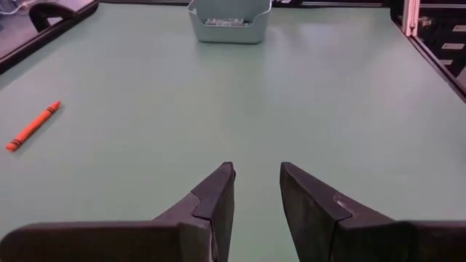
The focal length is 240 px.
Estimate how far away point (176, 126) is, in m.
0.293
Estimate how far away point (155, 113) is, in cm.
31.0
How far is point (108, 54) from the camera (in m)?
0.425
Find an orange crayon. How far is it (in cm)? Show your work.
Location: (17, 142)
Edge pixels: (8, 149), (60, 102)
Size in pixels = √((60 - 8)² + (149 - 102)²) = 70 px
Real size ≈ 8.4 cm
Depth = focal length · real size / size in pixels = 240 · 8.4 / 70 = 28.8 cm
